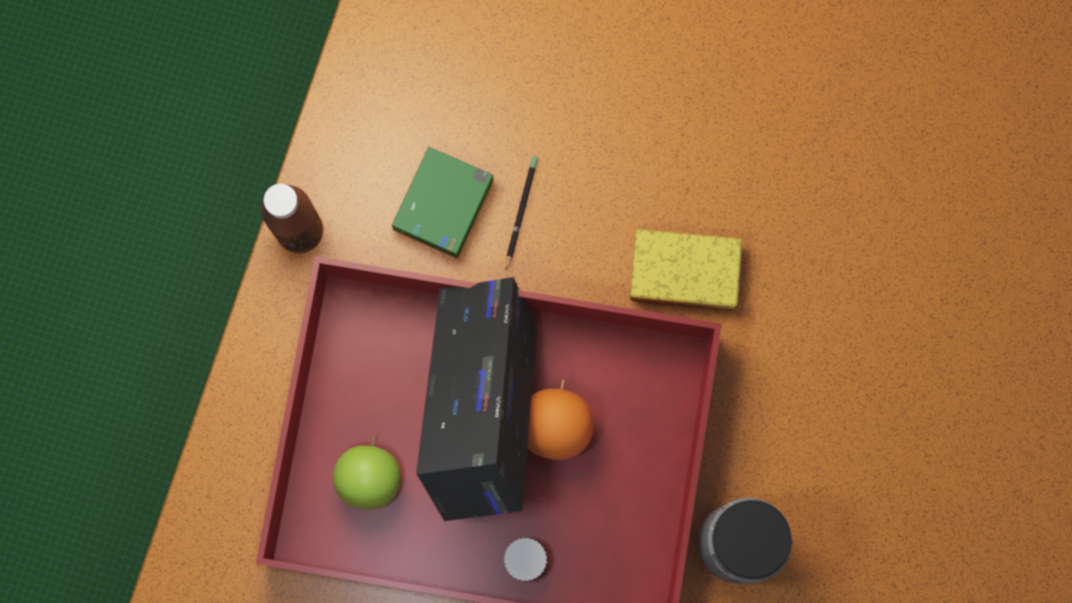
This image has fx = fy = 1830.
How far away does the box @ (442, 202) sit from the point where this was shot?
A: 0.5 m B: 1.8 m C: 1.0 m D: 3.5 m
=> B
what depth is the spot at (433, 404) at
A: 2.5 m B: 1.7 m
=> B
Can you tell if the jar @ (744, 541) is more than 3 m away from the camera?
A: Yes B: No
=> B
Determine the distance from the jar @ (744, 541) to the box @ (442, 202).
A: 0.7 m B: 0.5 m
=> B
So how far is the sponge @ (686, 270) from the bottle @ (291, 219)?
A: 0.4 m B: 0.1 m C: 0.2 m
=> A
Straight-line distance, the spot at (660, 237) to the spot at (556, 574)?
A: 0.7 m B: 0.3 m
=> B
